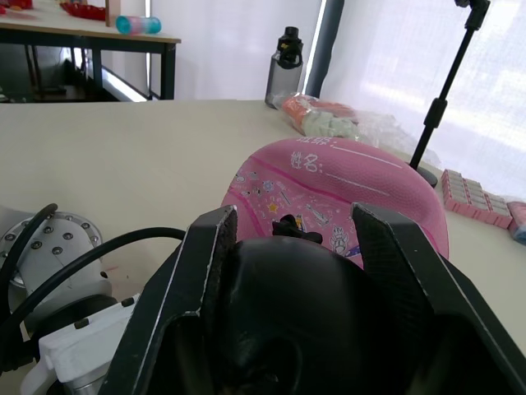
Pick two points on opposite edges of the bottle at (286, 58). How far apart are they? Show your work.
Real size ≈ 17.6 cm
Edges: (281, 94), (292, 26)
Apparent size = √((292 - 281)² + (94 - 26)²) = 69 px
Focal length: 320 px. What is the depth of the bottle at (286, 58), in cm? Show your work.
Depth = focal length × real size / apparent size = 320 × 17.6 / 69 = 81.6 cm
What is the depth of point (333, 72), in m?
1.053
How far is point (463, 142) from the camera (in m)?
0.785
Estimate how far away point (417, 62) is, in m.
0.840
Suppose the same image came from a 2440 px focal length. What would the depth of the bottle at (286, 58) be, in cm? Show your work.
Depth = focal length × real size / apparent size = 2440 × 17.6 / 69 = 622.4 cm
